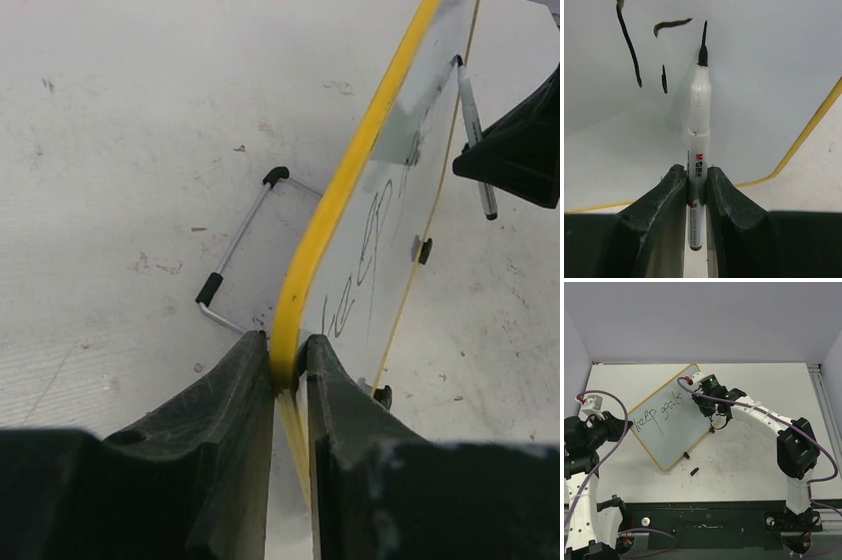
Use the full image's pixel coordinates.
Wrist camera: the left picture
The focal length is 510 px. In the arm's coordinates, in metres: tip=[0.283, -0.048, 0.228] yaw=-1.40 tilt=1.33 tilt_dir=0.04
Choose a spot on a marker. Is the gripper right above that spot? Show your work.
Marker: at (474, 122)
Where the gripper would land: (286, 343)
Gap right in the picture ≈ 0.171 m
Gap up in the picture ≈ 0.205 m
Picture right, in the arm's axes = (cos(yaw), sin(yaw)) = (cos(-1.40), sin(-1.40)) = (0.170, -0.985)
Picture up, in the arm's axes = (-sin(yaw), cos(yaw)) = (0.985, 0.170)
Move = gap right × picture right + gap up × picture up = 0.171 × (0.170, -0.985) + 0.205 × (0.985, 0.170) = (0.231, -0.134) m
Target = tip + move = (0.283, -0.048) + (0.231, -0.134) = (0.514, -0.182) m
Length of the move = √(0.231² + (-0.134)²) = 0.267 m
Lined up (within 0.02 m)? 0.267 ≥ 0.02, so no
